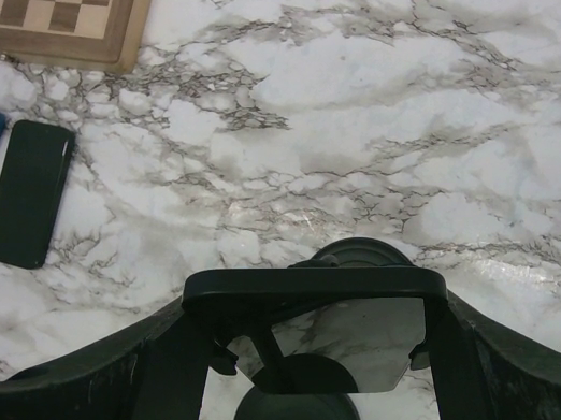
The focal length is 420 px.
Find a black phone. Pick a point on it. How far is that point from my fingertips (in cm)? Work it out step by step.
Where the fingertips would meet: at (320, 292), depth ~ 14.9 cm
Black phone: at (40, 148), depth ~ 42.3 cm
Ahead = object depth - fingertip depth = 42.3 - 14.9 = 27.4 cm
Right of the fingertips ~ -29.6 cm
Down from the fingertips ~ -10.9 cm
Total distance = sqrt(ahead**2 + right**2 + down**2) = sqrt(27.4**2 + (-29.6)**2 + (-10.9)**2) = 41.8 cm
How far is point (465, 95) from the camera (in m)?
0.367
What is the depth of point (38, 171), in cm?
42.2
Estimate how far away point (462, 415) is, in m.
0.101
